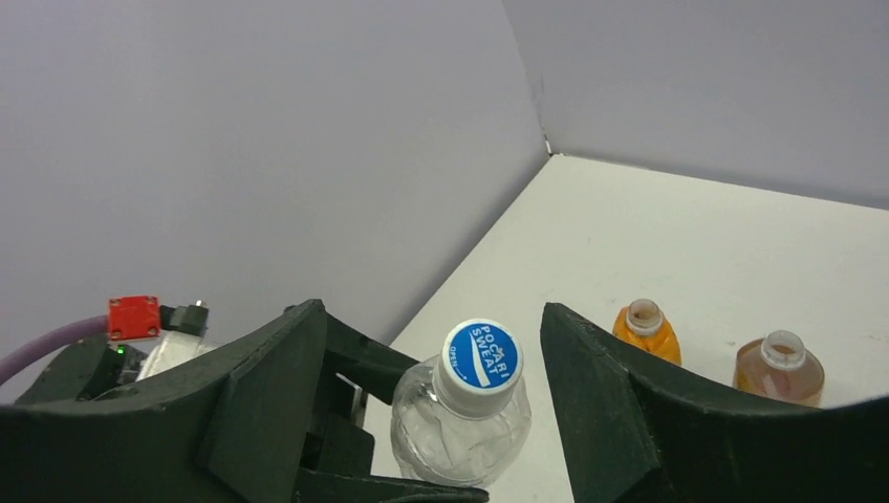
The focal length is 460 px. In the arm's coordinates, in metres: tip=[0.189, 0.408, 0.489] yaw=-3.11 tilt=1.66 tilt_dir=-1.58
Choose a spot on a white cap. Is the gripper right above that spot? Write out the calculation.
White cap: at (476, 372)
Where the gripper would land: (453, 337)
Offset right in the picture ≈ 0.007 m
Offset up in the picture ≈ -0.012 m
Picture right, in the arm's axes = (cos(yaw), sin(yaw)) = (cos(-3.11), sin(-3.11)) = (-1.000, -0.032)
Picture up, in the arm's axes = (-sin(yaw), cos(yaw)) = (0.032, -1.000)
Move = offset right × picture right + offset up × picture up = 0.007 × (-1.000, -0.032) + (-0.012) × (0.032, -1.000) = (-0.007, 0.012) m
Target = tip + move = (0.189, 0.408) + (-0.007, 0.012) = (0.182, 0.420) m
Distance to move = √((-0.007)² + 0.012²) = 0.014 m
Lined up (within 0.02 m)? 0.014 < 0.02, so yes
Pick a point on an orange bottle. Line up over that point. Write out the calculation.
Orange bottle: at (643, 329)
Where the gripper would land: (453, 337)
Offset right in the picture ≈ 0.086 m
Offset up in the picture ≈ 0.153 m
Picture right, in the arm's axes = (cos(yaw), sin(yaw)) = (cos(-3.11), sin(-3.11)) = (-1.000, -0.032)
Picture up, in the arm's axes = (-sin(yaw), cos(yaw)) = (0.032, -1.000)
Move = offset right × picture right + offset up × picture up = 0.086 × (-1.000, -0.032) + 0.153 × (0.032, -1.000) = (-0.081, -0.156) m
Target = tip + move = (0.189, 0.408) + (-0.081, -0.156) = (0.108, 0.252) m
Distance to move = √((-0.081)² + (-0.156)²) = 0.176 m
Lined up before moving (within 0.02 m)? 0.176 ≥ 0.02, so no
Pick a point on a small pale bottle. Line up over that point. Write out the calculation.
Small pale bottle: at (779, 371)
Where the gripper would land: (453, 337)
Offset right in the picture ≈ 0.182 m
Offset up in the picture ≈ 0.108 m, ignoring height (the point only appears below the landing spot because of the viewpoint)
Picture right, in the arm's axes = (cos(yaw), sin(yaw)) = (cos(-3.11), sin(-3.11)) = (-1.000, -0.032)
Picture up, in the arm's axes = (-sin(yaw), cos(yaw)) = (0.032, -1.000)
Move = offset right × picture right + offset up × picture up = 0.182 × (-1.000, -0.032) + 0.108 × (0.032, -1.000) = (-0.179, -0.114) m
Target = tip + move = (0.189, 0.408) + (-0.179, -0.114) = (0.010, 0.294) m
Distance to move = √((-0.179)² + (-0.114)²) = 0.212 m
Lined up before moving (within 0.02 m)? 0.212 ≥ 0.02, so no
